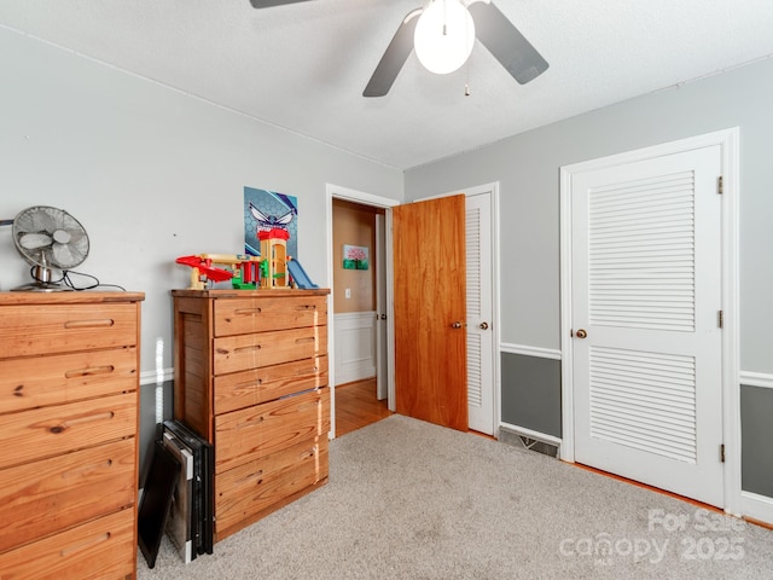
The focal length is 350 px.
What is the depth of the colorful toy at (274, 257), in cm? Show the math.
Opposite edges: (274, 227), (274, 287)
Physical span ≈ 36.5 cm
Span in pixels = 287 - 227 = 60 px
Depth = focal length * physical span / span in pixels = 350 * 36.5 / 60 = 212.9 cm
